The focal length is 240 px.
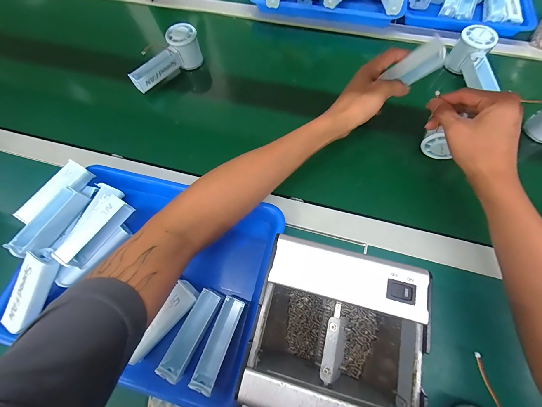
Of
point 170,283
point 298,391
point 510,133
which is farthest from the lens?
point 510,133

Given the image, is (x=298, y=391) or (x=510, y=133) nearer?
(x=298, y=391)

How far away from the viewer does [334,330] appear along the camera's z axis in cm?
18.9

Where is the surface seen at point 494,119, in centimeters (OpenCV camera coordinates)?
(25.0, -9.4, 26.9)

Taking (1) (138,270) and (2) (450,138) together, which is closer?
(1) (138,270)

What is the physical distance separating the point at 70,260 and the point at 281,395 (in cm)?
29.6

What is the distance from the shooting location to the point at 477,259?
328 mm

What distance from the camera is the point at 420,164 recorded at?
0.455 m

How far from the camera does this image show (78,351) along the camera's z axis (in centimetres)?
16.0

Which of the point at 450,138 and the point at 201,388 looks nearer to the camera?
the point at 201,388

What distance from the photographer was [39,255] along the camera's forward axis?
0.312 m

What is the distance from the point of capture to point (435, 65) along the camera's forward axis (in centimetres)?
32.3

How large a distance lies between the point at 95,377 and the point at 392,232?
1.173 ft

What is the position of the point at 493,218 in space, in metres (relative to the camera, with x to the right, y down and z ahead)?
(0.255, 0.017, 0.276)

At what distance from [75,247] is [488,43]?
70.4 centimetres

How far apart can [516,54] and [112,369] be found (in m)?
0.812

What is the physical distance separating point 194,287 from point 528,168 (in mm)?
610

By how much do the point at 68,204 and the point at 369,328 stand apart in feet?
1.319

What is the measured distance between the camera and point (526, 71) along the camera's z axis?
20.71 inches

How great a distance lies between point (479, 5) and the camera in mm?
507

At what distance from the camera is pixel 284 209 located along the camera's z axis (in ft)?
1.182

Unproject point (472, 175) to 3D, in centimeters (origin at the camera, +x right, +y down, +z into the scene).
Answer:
(23.9, -3.4, 28.6)

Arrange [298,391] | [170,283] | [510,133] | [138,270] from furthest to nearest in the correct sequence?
[510,133]
[170,283]
[138,270]
[298,391]
